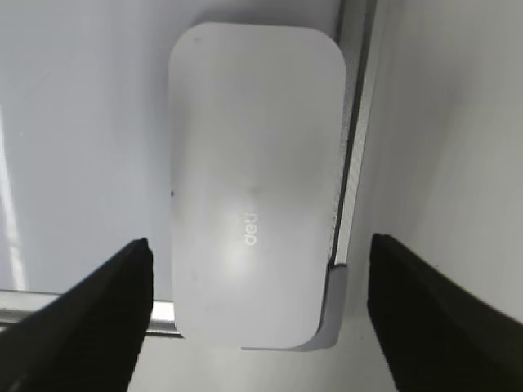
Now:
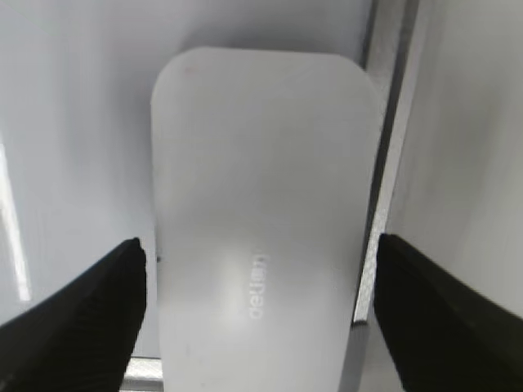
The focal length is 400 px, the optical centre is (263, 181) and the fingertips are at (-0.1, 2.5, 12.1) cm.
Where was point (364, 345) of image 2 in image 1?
[343, 285]
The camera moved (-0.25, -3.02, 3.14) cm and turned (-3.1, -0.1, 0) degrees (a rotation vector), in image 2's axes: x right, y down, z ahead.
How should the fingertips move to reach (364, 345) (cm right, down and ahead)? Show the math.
Same point in image 1: (343, 285)
Lens distortion: small
Corrected for the turn = (343, 285) rotated by (3.1, 0.1, 0) degrees = (343, 262)
Disparity in y = 262 - 345 = -83 px
Pixels from centre = 262 - 181 = 81 px
Depth = (focal length · move down - pixels from centre · move ahead) / disparity = (400 · (-3.02) - 81 · 3.14) / (-83) = (-1208 - 254.34) / (-83) = -1462.34 / (-83) = 17.6 cm
Right of the camera = (x - centre x) · depth / focal length = (364 - 263) · 17.6 / 400 = 4.4 cm
Down from the camera = (y - centre y) · depth / focal length = (345 - 181) · 17.6 / 400 = 7.2 cm
Offset = (right, down, depth) - fingertips = (4.4, 7.2, 17.6) - (-0.1, 2.5, 12.1) = (4.5, 4.7, 5.5) cm
Is that point where the fingertips would close? no
